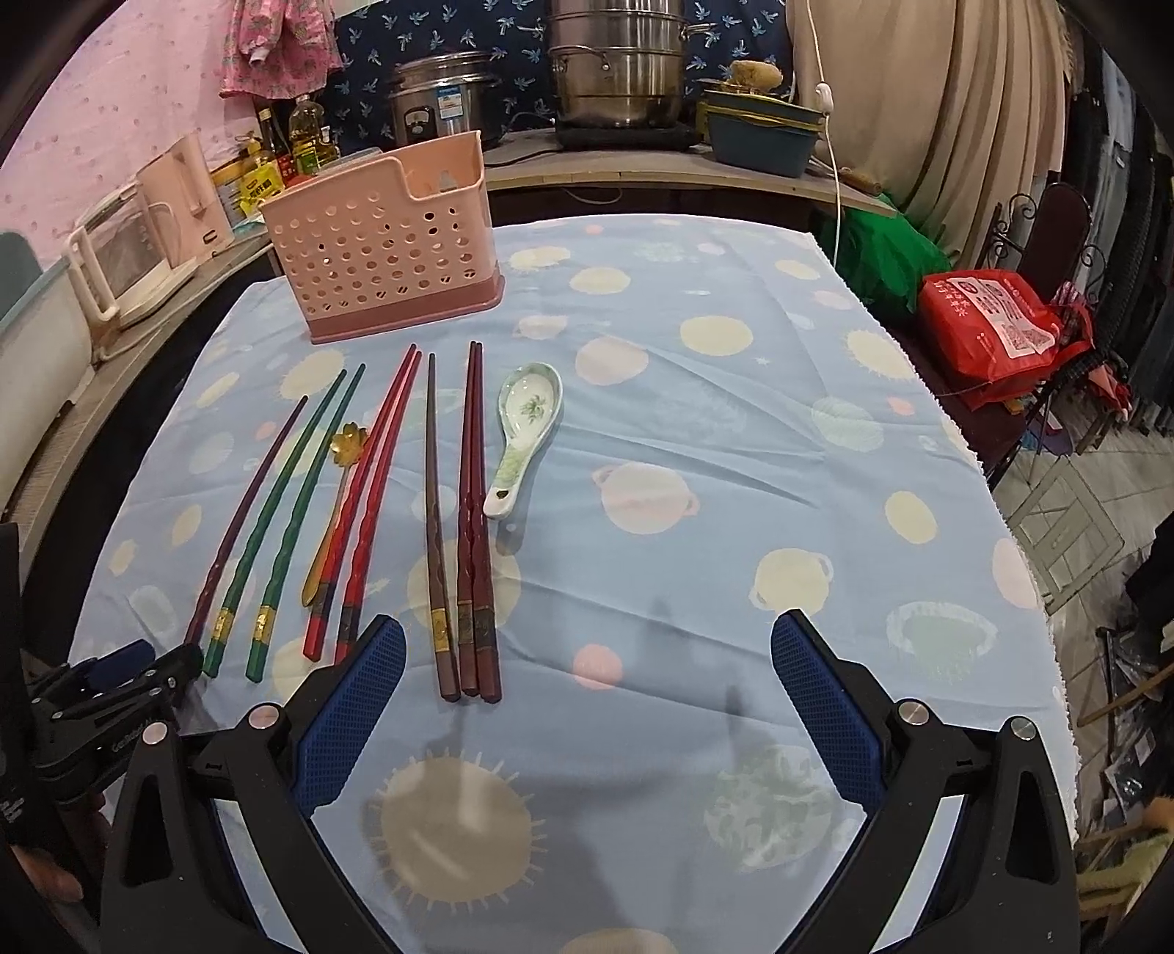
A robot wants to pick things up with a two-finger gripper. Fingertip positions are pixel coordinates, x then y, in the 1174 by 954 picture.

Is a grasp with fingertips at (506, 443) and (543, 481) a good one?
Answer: No

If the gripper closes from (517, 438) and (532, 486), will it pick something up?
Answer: No

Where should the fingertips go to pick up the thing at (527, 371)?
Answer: [[490, 464], [558, 458]]

